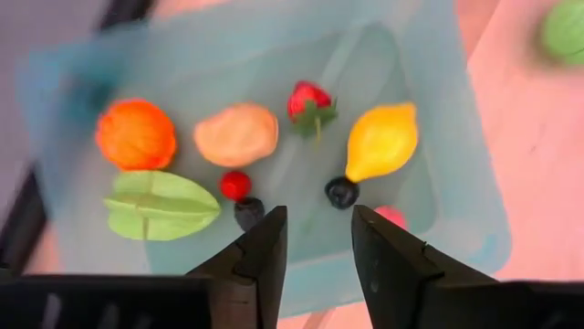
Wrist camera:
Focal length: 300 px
**Swiping the yellow lemon away from the gripper: left or right, from the camera's view?
A) right B) left**
A

**If the gripper needs to reach the teal tupperware, does it go left or right from the camera's viewpoint?
A) right B) left**
A

**Which side of the teal tupperware do I nudge, left or right, so it ends up closer to the middle of the image?
A) right B) left**
A

**Suppose the orange fruit at (135, 134) and the strawberry at (310, 101) switched positions. On which side of the strawberry at (310, 101) would the orange fruit at (135, 134) then be, right or left?
A) right B) left**
A

**Should a centred tool travel towards or away from the left side of the frame to grab the orange fruit at (135, 134)?
A) towards B) away from**
A

**Swiping the yellow lemon away from the gripper: right or left, from the camera's view?
A) right B) left**
A

